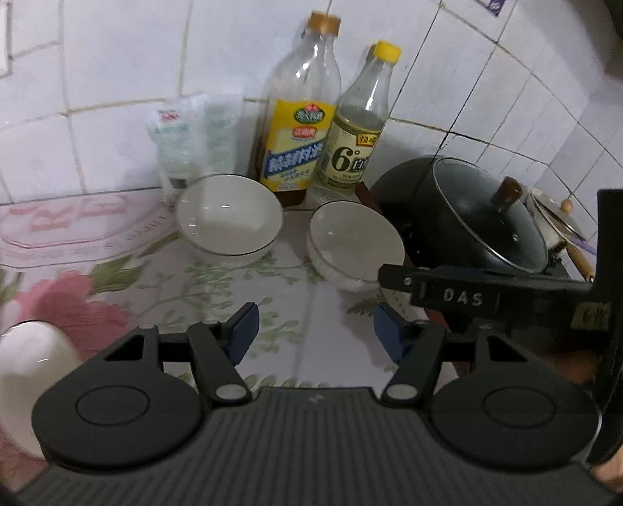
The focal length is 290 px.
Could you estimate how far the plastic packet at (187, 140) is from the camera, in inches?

12.1 inches, roughly.

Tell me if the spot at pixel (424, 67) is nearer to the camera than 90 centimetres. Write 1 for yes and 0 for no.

1

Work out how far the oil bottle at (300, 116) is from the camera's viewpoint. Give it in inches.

12.2 inches or so.

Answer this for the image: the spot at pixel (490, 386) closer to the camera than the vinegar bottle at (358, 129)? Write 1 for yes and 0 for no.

1

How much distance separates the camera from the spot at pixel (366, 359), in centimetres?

30.2 centimetres from the camera.

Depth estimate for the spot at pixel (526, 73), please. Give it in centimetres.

The spot at pixel (526, 73) sits about 40.8 centimetres away.

